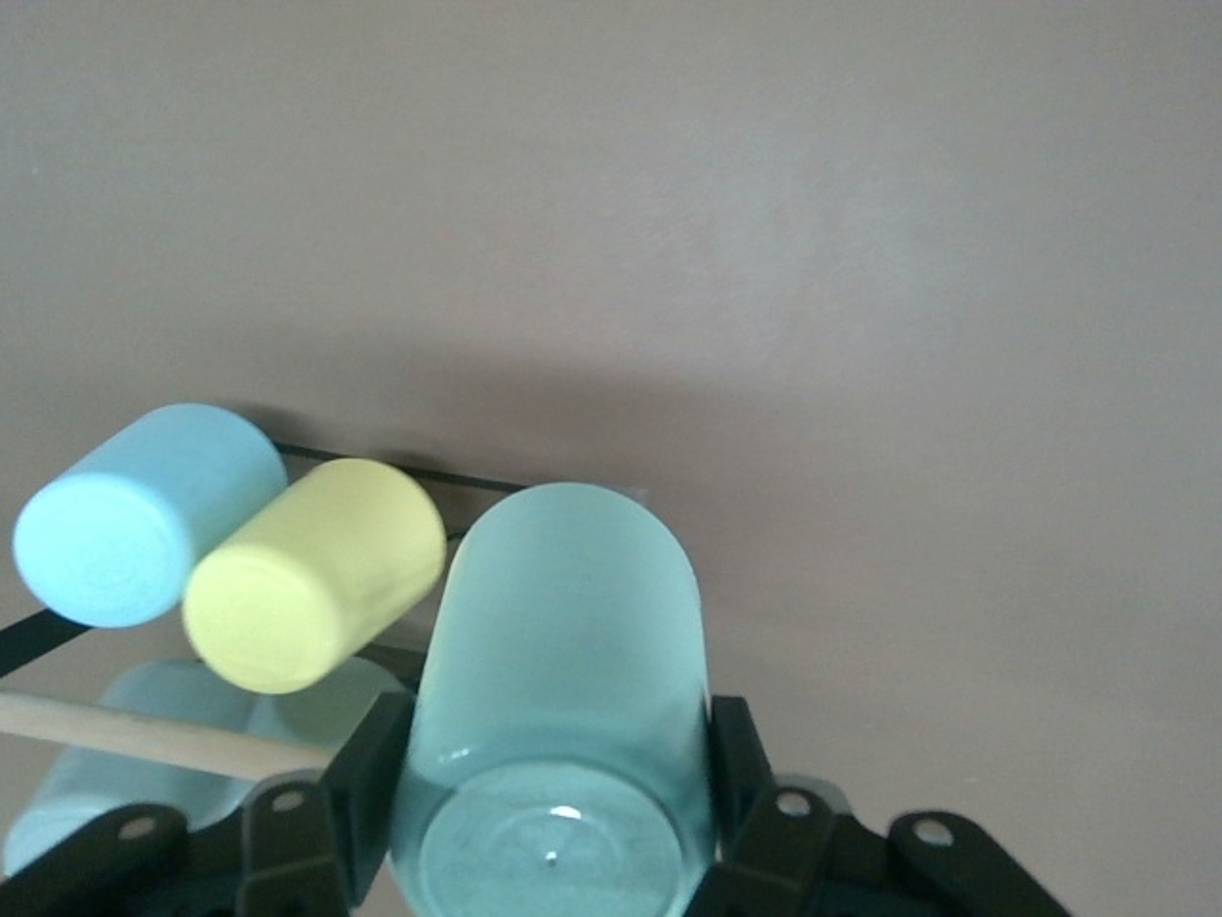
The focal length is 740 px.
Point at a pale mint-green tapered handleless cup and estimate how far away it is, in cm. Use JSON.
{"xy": [554, 801], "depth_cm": 11.9}
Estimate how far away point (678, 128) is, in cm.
35.9
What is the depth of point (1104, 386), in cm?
37.2
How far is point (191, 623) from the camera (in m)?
0.255
